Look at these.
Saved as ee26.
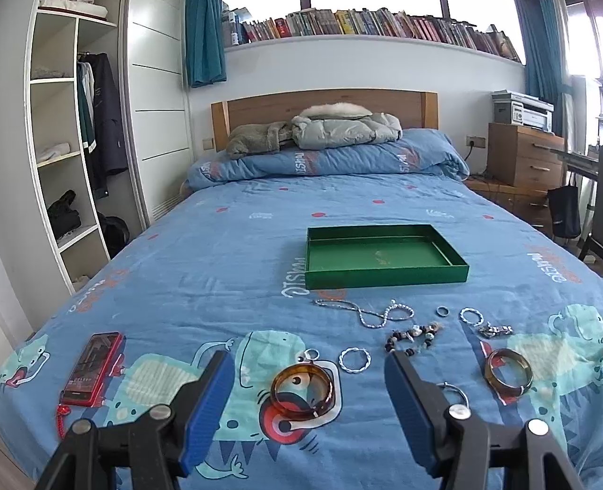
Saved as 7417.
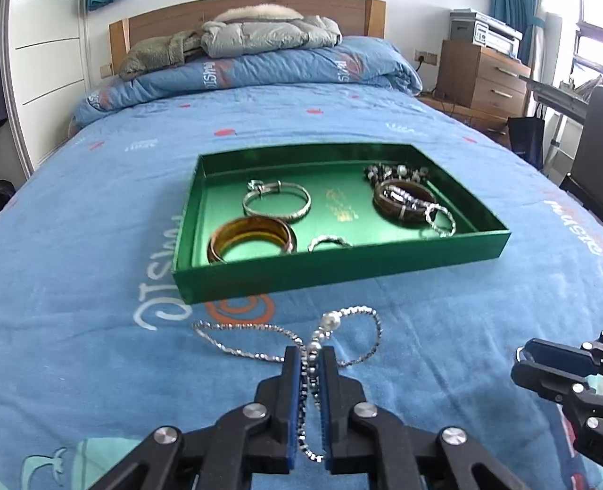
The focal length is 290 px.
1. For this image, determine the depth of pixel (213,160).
35.4 cm.
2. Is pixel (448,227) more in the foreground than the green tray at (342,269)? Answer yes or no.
No.
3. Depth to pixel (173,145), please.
48.1 cm.
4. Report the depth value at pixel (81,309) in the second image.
19.5 cm.
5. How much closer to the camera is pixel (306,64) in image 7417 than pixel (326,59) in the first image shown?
66.7 cm.
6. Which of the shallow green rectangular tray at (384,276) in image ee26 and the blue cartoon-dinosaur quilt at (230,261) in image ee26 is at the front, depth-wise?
The shallow green rectangular tray.
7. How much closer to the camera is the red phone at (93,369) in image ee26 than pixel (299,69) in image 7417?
69.2 cm.
